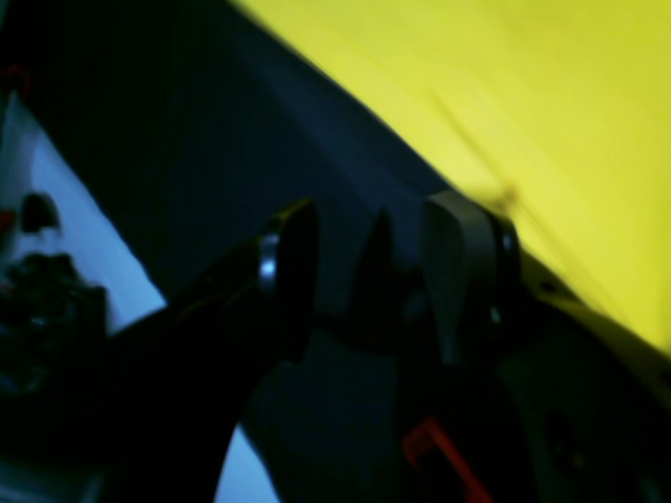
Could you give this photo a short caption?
Black gripper fingers over a dark surface beside a bright yellow area.

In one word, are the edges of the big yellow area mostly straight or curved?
Straight

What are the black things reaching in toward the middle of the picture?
They look like the dark fingers of the gripper.

Quick check: how far is the point at (511,127) from the point at (80,286) in inches? A rough figure will do.
18 inches.

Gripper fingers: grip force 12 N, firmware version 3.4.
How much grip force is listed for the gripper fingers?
12 N

